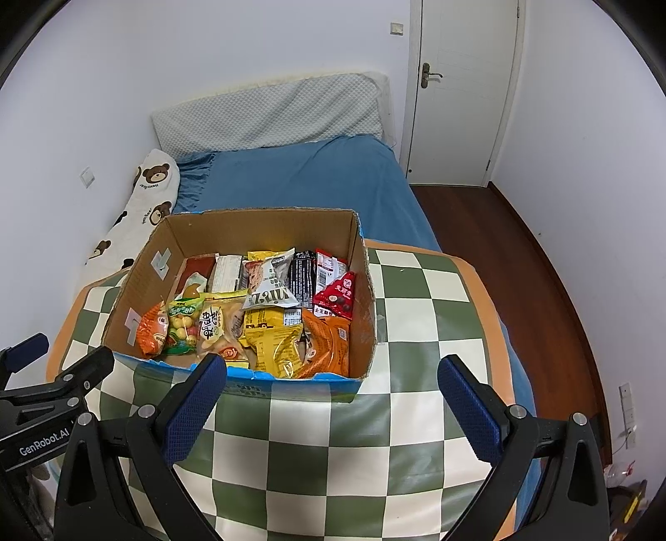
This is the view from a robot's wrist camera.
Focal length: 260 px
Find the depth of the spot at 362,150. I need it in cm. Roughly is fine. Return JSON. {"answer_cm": 128}
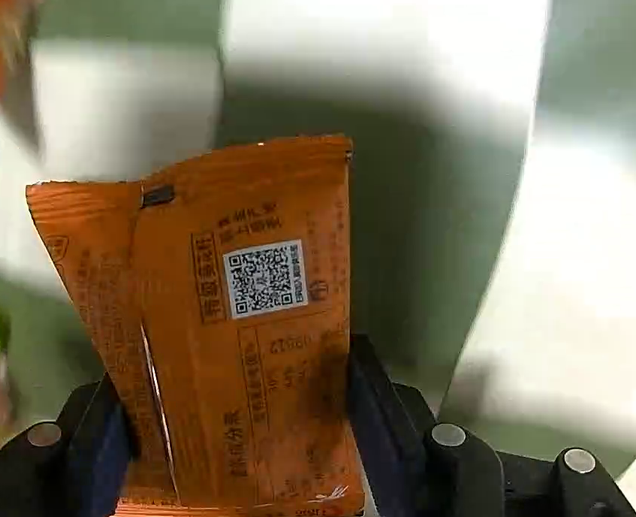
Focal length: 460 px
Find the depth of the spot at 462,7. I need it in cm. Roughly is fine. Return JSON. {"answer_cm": 8}
